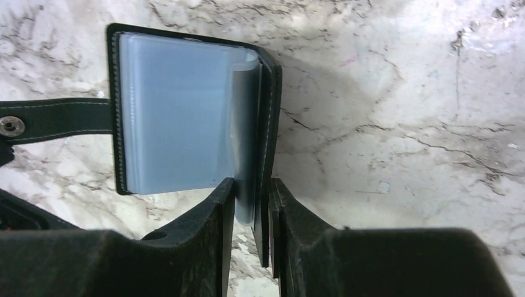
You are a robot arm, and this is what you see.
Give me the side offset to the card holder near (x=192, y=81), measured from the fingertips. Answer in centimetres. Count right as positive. -3.3
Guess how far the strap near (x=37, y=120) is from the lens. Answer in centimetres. 13.1
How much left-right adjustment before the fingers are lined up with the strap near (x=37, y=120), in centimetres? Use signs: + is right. -10.5
